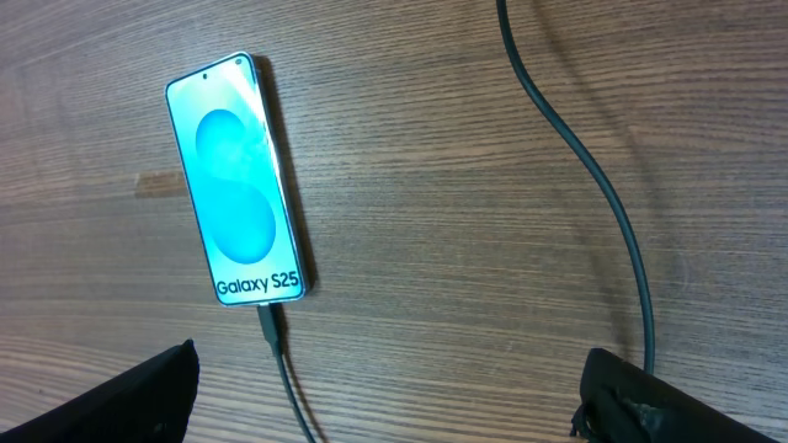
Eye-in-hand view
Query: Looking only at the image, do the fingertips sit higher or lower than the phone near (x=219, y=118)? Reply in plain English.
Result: In the image, the fingertips appear lower than the phone near (x=219, y=118).
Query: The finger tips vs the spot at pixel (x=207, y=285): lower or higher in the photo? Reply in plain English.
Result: The finger tips are lower in the photo.
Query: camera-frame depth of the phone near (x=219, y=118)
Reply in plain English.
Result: I'd say 9.3 inches.
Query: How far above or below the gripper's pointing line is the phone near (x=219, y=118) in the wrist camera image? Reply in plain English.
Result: That's 1.1 inches up, gripper frame.
